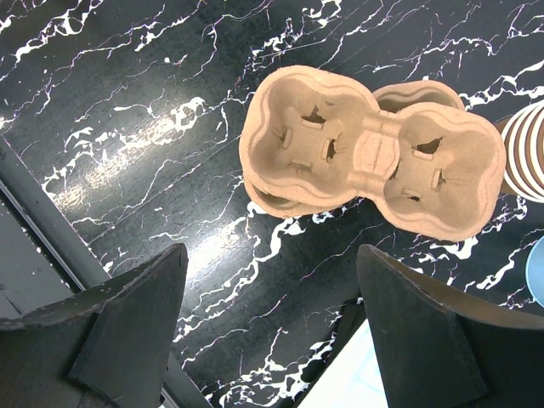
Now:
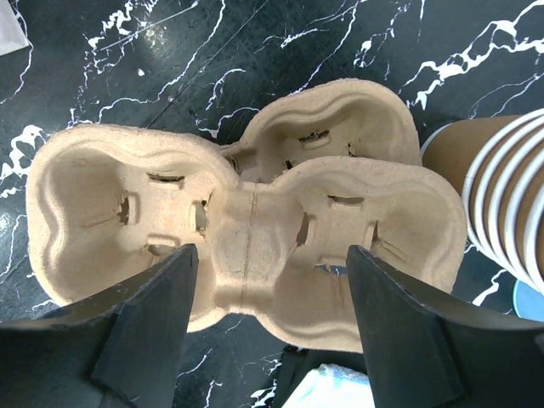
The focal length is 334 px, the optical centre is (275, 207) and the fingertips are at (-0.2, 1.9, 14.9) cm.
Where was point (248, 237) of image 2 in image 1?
[380, 142]
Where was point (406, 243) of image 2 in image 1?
[465, 173]
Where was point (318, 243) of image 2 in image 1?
[402, 179]
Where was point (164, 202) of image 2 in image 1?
[307, 137]
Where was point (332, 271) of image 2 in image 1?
[412, 198]
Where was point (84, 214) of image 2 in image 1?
[274, 123]
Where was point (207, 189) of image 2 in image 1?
[337, 132]
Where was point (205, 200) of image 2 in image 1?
[334, 138]
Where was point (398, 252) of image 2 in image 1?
[459, 181]
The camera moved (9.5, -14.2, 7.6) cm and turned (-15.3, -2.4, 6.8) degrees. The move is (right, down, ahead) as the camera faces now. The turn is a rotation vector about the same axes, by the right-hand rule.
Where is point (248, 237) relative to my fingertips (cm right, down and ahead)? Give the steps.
Match in image 1: (380, 142)
Lens distortion: small
With the camera's turn undone = (380, 142) rotated by (15.3, 2.4, -6.8) degrees = (392, 25)
Disparity in y = 25 - 237 = -212 px
Pixels from centre = 25 - 207 = -182 px
Depth = (focal length * move down - pixels from centre * move ahead) / disparity = (334 * (-14.2) - (-182) * 7.6) / (-212) = (-4742.8 - (-1383.2)) / (-212) = -3359.6 / (-212) = 15.8 cm
Right of the camera = (x - centre x) * depth / focal length = (248 - 275) * 15.8 / 334 = -1.3 cm
Down from the camera = (y - centre y) * depth / focal length = (237 - 207) * 15.8 / 334 = 1.4 cm
Offset = (right, down, depth) - fingertips = (-1.3, 1.4, 15.8) - (-0.2, 1.9, 14.9) = (-1.1, -0.5, 0.9) cm
Would the fingertips close on that exact spot? maybe
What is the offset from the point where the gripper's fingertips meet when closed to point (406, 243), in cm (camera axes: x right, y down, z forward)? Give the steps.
Match in image 1: (465, 173)
Lens distortion: small
With the camera's turn undone = (465, 173) rotated by (15.3, 2.4, -6.8) degrees = (488, 50)
Disparity in y = 50 - 243 = -193 px
Pixels from centre = 50 - 207 = -157 px
Depth = (focal length * move down - pixels from centre * move ahead) / disparity = (334 * (-14.2) - (-157) * 7.6) / (-193) = (-4742.8 - (-1193.2)) / (-193) = -3549.6 / (-193) = 18.4 cm
Right of the camera = (x - centre x) * depth / focal length = (406 - 275) * 18.4 / 334 = 7.2 cm
Down from the camera = (y - centre y) * depth / focal length = (243 - 207) * 18.4 / 334 = 2.0 cm
Offset = (right, down, depth) - fingertips = (7.2, 2.0, 18.4) - (-0.2, 1.9, 14.9) = (7.4, 0.1, 3.5) cm
Would the fingertips close on that exact spot? no
